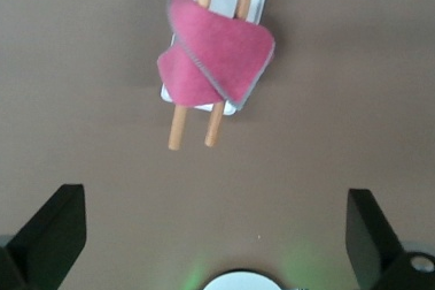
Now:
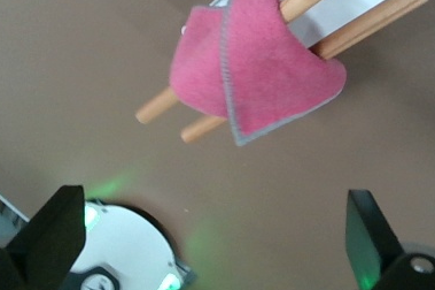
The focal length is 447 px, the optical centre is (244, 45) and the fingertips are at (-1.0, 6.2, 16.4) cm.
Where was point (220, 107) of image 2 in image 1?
[212, 92]
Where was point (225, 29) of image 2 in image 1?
[179, 37]
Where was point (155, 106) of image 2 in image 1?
[176, 128]
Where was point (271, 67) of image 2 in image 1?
[217, 39]
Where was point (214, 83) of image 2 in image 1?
[197, 76]
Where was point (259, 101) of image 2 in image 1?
[229, 70]
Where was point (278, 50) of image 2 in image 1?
[213, 25]
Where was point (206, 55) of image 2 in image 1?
[180, 63]
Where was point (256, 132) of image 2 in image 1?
[244, 96]
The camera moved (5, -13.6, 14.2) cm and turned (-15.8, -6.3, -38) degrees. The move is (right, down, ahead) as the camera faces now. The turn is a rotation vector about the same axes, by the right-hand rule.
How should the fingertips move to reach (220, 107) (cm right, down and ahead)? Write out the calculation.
In image 1: (212, 92)
Lens distortion: small
Corrected for the turn = (212, 92) rotated by (15.8, 6.3, 38) degrees = (275, -37)
Disparity in y = -37 - 107 = -144 px
Pixels from centre = -37 - 45 = -82 px
Depth = (focal length * move down - pixels from centre * move ahead) / disparity = (447 * (-13.6) - (-82) * 14.2) / (-144) = (-6079.2 - (-1164.4)) / (-144) = -4914.8 / (-144) = 34.1 cm
Right of the camera = (x - centre x) * depth / focal length = (220 - 244) * 34.1 / 447 = -1.8 cm
Down from the camera = (y - centre y) * depth / focal length = (107 - 45) * 34.1 / 447 = 4.7 cm
Offset = (right, down, depth) - fingertips = (-1.8, 4.7, 34.1) - (-1.0, 6.2, 16.4) = (-0.8, -1.5, 17.7) cm
Between the fingers? no
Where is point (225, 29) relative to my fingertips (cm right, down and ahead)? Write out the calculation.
In image 1: (179, 37)
Lens distortion: small
Corrected for the turn = (179, 37) rotated by (15.8, 6.3, 38) degrees = (284, -105)
Disparity in y = -105 - 29 = -134 px
Pixels from centre = -105 - 45 = -150 px
Depth = (focal length * move down - pixels from centre * move ahead) / disparity = (447 * (-13.6) - (-150) * 14.2) / (-134) = (-6079.2 - (-2130)) / (-134) = -3949.2 / (-134) = 29.5 cm
Right of the camera = (x - centre x) * depth / focal length = (225 - 244) * 29.5 / 447 = -1.3 cm
Down from the camera = (y - centre y) * depth / focal length = (29 - 45) * 29.5 / 447 = -1.1 cm
Offset = (right, down, depth) - fingertips = (-1.3, -1.1, 29.5) - (-1.0, 6.2, 16.4) = (-0.3, -7.3, 13.1) cm
Between the fingers? no
